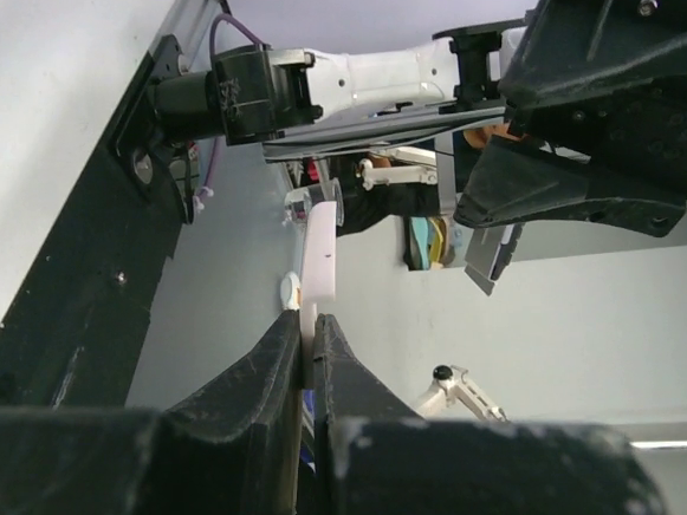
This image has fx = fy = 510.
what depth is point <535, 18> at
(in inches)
8 in
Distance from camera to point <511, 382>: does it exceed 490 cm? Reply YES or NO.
NO
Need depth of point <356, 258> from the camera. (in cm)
296 cm
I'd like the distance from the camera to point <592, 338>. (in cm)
260 cm
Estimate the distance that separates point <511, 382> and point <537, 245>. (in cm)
80 cm
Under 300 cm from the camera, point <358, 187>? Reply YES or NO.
YES
